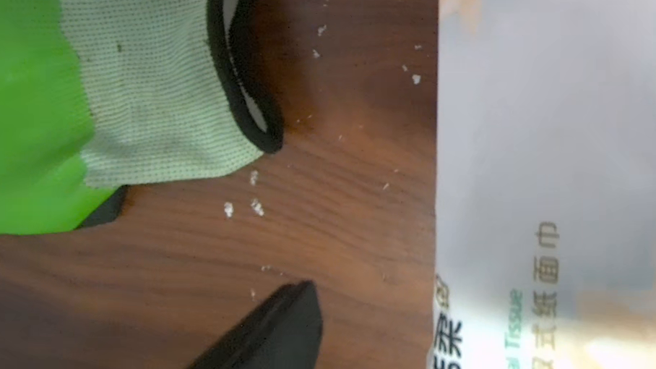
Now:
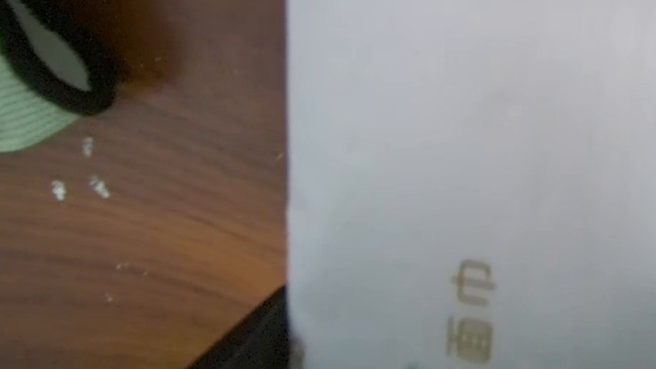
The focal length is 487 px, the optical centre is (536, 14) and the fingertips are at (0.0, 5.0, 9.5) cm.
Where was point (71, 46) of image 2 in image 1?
[259, 107]
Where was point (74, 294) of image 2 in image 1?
[228, 290]
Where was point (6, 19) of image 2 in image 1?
[235, 88]
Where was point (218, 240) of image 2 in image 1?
[336, 248]
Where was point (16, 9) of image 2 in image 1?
[238, 82]
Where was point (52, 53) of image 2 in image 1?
[253, 111]
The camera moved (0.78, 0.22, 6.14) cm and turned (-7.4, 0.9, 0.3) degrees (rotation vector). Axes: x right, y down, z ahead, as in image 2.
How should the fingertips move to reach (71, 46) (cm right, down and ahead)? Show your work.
Same point in image 1: (259, 107)
Lens distortion: small
Without the rotation = (259, 107) rotated by (7.4, -0.9, -0.3) degrees = (254, 45)
Disparity in x = 254 − 71 = 183 px
Pixels from centre = 254 − 536 = -282 px
Depth = (focal length × move right − pixels from centre × move ahead) / disparity = (487 × 0.78 − (-282) × 6.14) / 183 = (379.86 − (-1731.48)) / 183 = 2111.34 / 183 = 11.5 cm
Right of the camera = (x − centre x) × depth / focal length = (71 − 536) × 11.5 / 487 = -11.0 cm
Down from the camera = (y − centre y) × depth / focal length = (46 − 14) × 11.5 / 487 = 0.8 cm
From the fingertips = (right, down, depth) − fingertips = (-11.0, 0.8, 11.5) − (0.0, 5.0, 9.5) = (-11.0, -4.2, 2.0) cm
Would the fingertips close on that exact spot? no
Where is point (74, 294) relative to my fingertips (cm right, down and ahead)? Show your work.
Same point in image 1: (228, 290)
Lens distortion: small
Without the rotation = (228, 290) rotated by (7.4, -0.9, -0.3) degrees = (238, 216)
Disparity in x = 238 − 74 = 164 px
Pixels from centre = 238 − 536 = -298 px
Depth = (focal length × move right − pixels from centre × move ahead) / disparity = (487 × 0.78 − (-298) × 6.14) / 164 = (379.86 − (-1829.72)) / 164 = 2209.58 / 164 = 13.5 cm
Right of the camera ≈ -12.9 cm
Down from the camera ≈ 7.3 cm
From the fingertips = (right, down, depth) − fingertips = (-12.9, 7.3, 13.5) − (0.0, 5.0, 9.5) = (-12.9, 2.3, 4.0) cm
Would the fingertips close on that exact spot? no
